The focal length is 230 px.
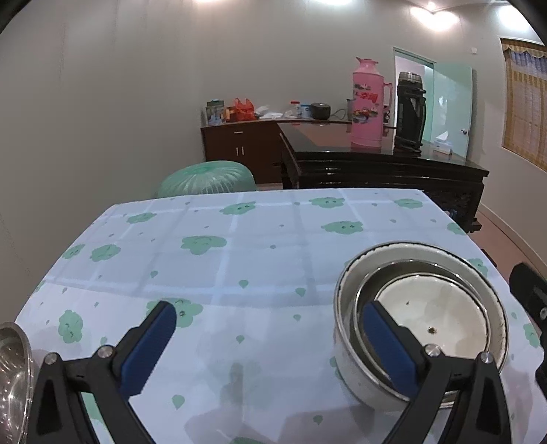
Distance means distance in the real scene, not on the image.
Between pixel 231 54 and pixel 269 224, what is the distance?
2.78m

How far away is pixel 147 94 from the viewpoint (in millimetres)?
1085

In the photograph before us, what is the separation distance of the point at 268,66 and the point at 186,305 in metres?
2.86

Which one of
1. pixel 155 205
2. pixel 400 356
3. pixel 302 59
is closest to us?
pixel 400 356

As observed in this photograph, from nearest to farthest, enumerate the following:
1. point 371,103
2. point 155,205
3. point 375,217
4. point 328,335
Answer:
1. point 328,335
2. point 375,217
3. point 155,205
4. point 371,103

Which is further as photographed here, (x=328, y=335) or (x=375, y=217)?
(x=375, y=217)

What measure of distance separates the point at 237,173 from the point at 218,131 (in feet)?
4.89

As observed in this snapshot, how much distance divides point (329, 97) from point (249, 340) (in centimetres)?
294.7

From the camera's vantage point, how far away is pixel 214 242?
31.9 cm

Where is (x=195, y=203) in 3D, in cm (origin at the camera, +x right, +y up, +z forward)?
(-16.0, 4.0, 44.1)

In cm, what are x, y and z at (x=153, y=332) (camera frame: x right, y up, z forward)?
(-5.2, -4.7, 7.9)

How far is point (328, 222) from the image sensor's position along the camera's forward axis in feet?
1.16

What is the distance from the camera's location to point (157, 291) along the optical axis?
0.24 meters

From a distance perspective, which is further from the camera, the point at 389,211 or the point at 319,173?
the point at 319,173

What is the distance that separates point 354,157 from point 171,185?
2.855ft

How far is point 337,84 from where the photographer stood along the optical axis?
2.40 meters

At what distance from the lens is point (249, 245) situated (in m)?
0.31

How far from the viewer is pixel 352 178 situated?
70.6 cm

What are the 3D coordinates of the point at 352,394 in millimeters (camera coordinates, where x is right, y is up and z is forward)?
(65, -135, 131)

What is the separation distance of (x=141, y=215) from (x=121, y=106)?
2.857 feet

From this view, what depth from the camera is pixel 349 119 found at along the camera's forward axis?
2.53 meters

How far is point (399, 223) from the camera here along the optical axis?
33.9cm

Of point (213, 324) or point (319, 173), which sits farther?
point (319, 173)
